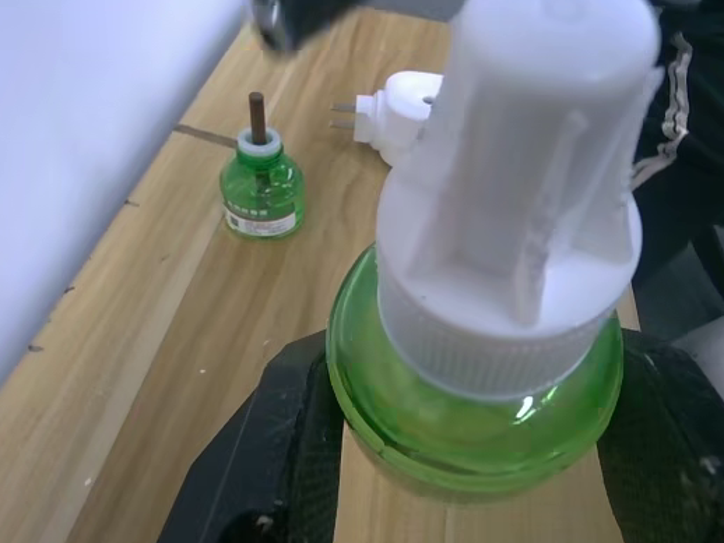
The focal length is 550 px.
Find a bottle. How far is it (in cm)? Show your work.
Pixel: (262, 183)
Endpoints: (222, 172), (292, 161)
Span in pixels = sqrt((292 - 222)**2 + (172 - 161)**2) = 71 px
Physical span ~ 3.6 cm
Depth = focal length * physical span / span in pixels = 550 * 3.6 / 71 = 27.9 cm
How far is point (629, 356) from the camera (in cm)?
7.6
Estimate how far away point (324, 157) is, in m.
0.35
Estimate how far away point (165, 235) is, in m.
0.29
